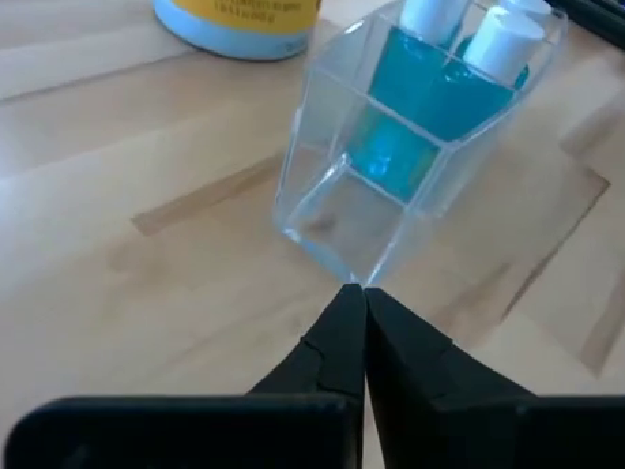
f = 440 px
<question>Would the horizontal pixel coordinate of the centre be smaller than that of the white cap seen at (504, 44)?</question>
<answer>yes</answer>
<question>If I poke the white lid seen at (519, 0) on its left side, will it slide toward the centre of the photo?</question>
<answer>no</answer>
